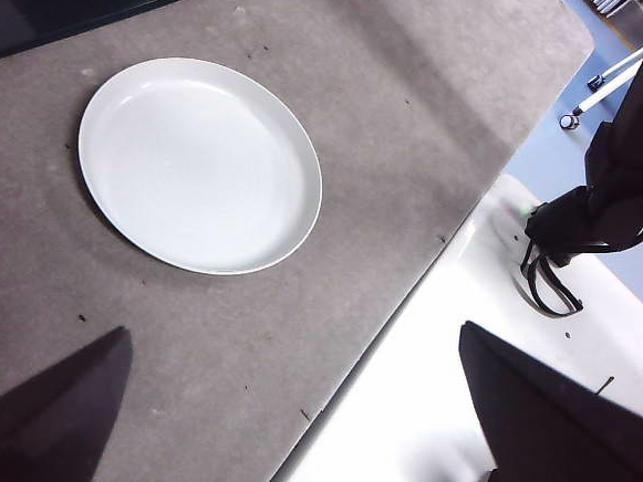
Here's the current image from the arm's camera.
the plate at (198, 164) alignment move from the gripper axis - Left: 3 in, down: 1 in
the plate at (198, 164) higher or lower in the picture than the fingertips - Higher
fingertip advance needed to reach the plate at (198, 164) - 11 in
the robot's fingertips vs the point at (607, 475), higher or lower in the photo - Higher
